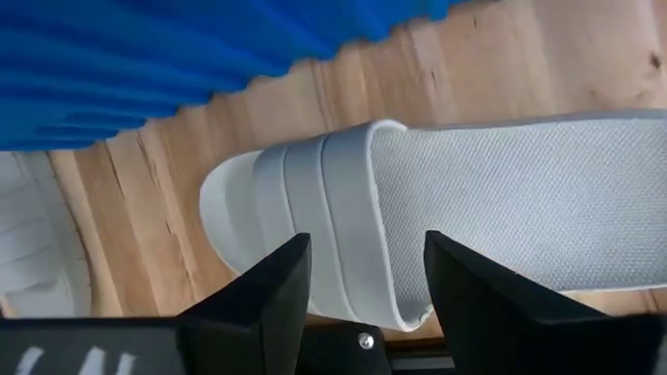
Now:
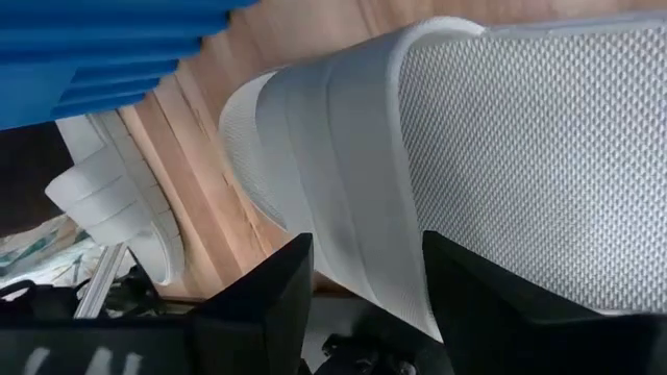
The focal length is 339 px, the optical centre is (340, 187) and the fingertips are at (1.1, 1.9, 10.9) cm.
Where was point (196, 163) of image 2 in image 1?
[137, 211]
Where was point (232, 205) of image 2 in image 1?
[171, 253]
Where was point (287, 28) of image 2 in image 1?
[263, 116]
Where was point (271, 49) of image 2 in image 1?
[247, 130]
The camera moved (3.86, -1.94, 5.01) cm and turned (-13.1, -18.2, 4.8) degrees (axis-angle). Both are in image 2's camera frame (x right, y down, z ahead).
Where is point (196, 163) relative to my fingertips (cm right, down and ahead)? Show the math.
Match in image 1: (137, 211)
Lens distortion: small
Corrected for the turn = (137, 211) rotated by (13.1, 18.2, -4.8) degrees = (262, 145)
Shift in x = 262 - 196 = 66 px
Pixels from centre = 262 - 340 = -78 px
Depth = (focal length * move right - pixels from centre * move ahead) / shift = (339 * 3.86 - (-78) * 5.01) / 66 = (1308.54 - (-390.78)) / 66 = 1699.32 / 66 = 25.7 cm
Right of the camera = (x - centre x) * depth / focal length = (196 - 340) * 25.7 / 339 = -10.9 cm
Down from the camera = (y - centre y) * depth / focal length = (163 - 187) * 25.7 / 339 = -1.8 cm
From the fingertips = (right, down, depth) - fingertips = (-10.9, -1.8, 25.7) - (1.1, 1.9, 10.9) = (-12.0, -3.7, 14.8) cm
Between the fingers? no
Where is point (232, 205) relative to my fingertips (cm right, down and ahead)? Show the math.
Match in image 1: (171, 253)
Lens distortion: small
Corrected for the turn = (171, 253) rotated by (13.1, 18.2, -4.8) degrees = (295, 180)
Shift in x = 295 - 232 = 63 px
Pixels from centre = 295 - 340 = -45 px
Depth = (focal length * move right - pixels from centre * move ahead) / shift = (339 * 3.86 - (-45) * 5.01) / 63 = (1308.54 - (-225.45)) / 63 = 1533.99 / 63 = 24.3 cm
Right of the camera = (x - centre x) * depth / focal length = (232 - 340) * 24.3 / 339 = -7.7 cm
Down from the camera = (y - centre y) * depth / focal length = (205 - 187) * 24.3 / 339 = 1.3 cm
From the fingertips = (right, down, depth) - fingertips = (-7.7, 1.3, 24.3) - (1.1, 1.9, 10.9) = (-8.8, -0.6, 13.4) cm
Between the fingers? no
